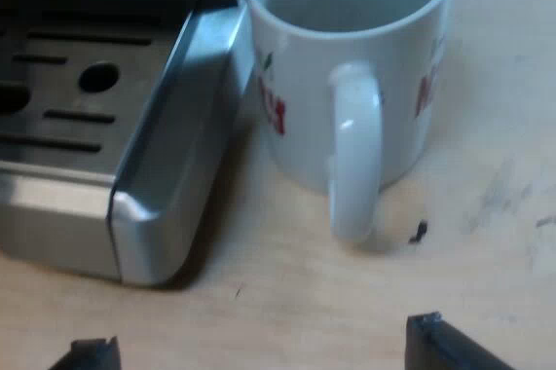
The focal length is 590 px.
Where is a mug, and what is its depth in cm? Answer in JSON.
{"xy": [352, 82], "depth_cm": 21.7}
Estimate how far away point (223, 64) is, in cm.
27.7
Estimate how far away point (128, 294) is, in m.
0.276
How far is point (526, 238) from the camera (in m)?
0.268
